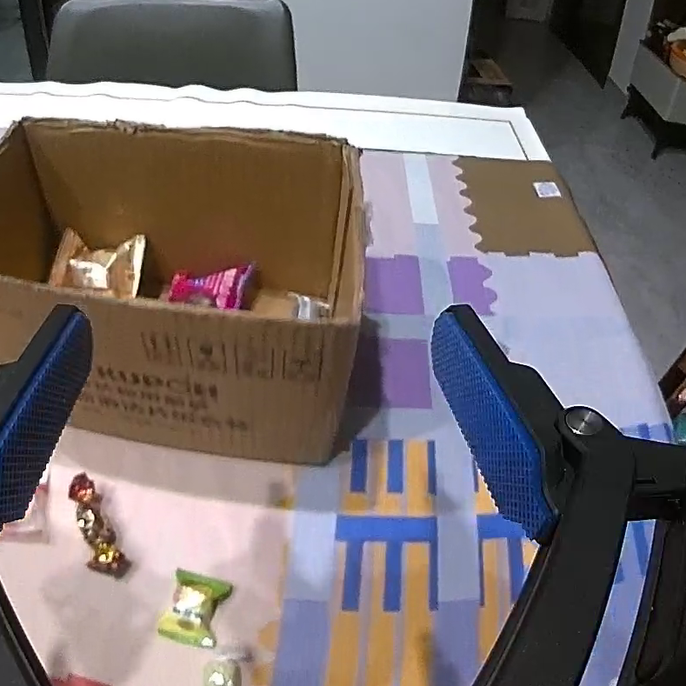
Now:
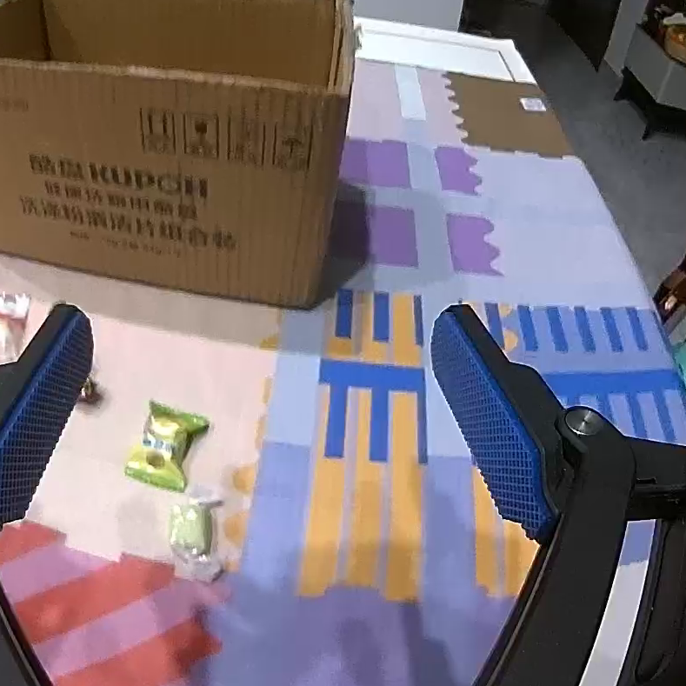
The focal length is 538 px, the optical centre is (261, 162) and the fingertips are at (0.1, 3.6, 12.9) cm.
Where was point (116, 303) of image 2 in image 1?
[133, 465]
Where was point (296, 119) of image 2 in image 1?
[305, 346]
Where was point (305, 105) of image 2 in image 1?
[314, 336]
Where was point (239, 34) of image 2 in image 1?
[240, 183]
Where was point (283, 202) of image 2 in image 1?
[295, 402]
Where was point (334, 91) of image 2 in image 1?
[343, 315]
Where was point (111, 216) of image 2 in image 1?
[123, 401]
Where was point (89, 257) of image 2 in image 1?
[103, 425]
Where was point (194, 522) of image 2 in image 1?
[224, 676]
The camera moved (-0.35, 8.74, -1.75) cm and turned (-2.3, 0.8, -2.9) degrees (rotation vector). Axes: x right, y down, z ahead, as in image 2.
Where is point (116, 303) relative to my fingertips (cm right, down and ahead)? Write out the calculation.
Same point in image 1: (133, 465)
Lens distortion: too large to triangulate
Estimated depth ≈ 31.5 cm
Right of the camera ≈ -9.0 cm
Down from the camera ≈ 8.6 cm
Offset = (right, down, depth) - fingertips = (-9.0, 8.6, 31.5) - (0.1, 3.6, 12.9) = (-9.1, 5.0, 18.6) cm
Would the fingertips close on that exact spot? no
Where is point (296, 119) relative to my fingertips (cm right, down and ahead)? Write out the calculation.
Same point in image 1: (305, 346)
Lens distortion: small
Corrected for the turn = (305, 346) rotated by (2.3, -0.8, 2.9) degrees = (288, 324)
Disparity in y = 324 - 119 = 205 px
Pixels from centre = 324 - 162 = 162 px
Depth = (focal length × move down - pixels from centre × move ahead) / disparity = (538 × 8.74 - 162 × (-1.75)) / 205 = (4702.12 - (-283.5)) / 205 = 4985.62 / 205 = 24.3 cm
Right of the camera = (x - centre x) × depth / focal length = (296 - 261) × 24.3 / 538 = 1.6 cm
Down from the camera = (y - centre y) × depth / focal length = (119 - 162) × 24.3 / 538 = -1.9 cm
Offset = (right, down, depth) - fingertips = (1.6, -1.9, 24.3) - (0.1, 3.6, 12.9) = (1.5, -5.5, 11.4) cm
Would the fingertips close on that exact spot? no
